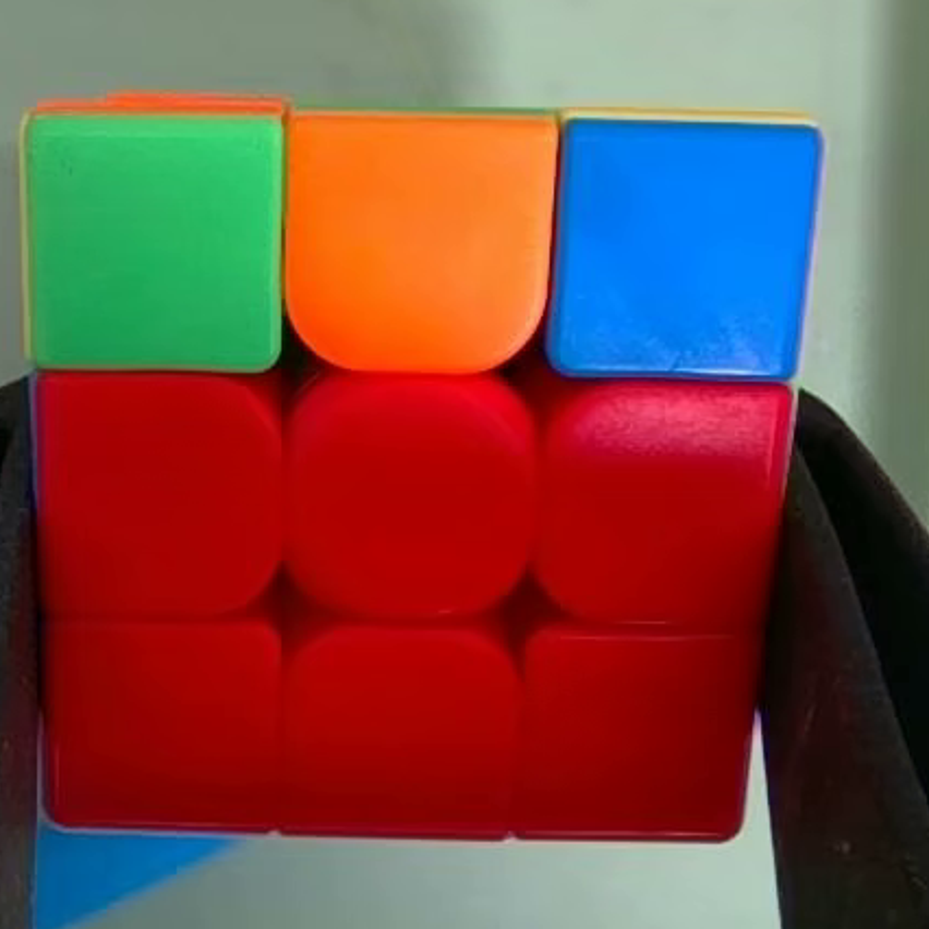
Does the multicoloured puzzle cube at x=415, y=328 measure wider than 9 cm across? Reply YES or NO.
NO.
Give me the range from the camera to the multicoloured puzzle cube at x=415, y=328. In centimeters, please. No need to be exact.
11 cm.
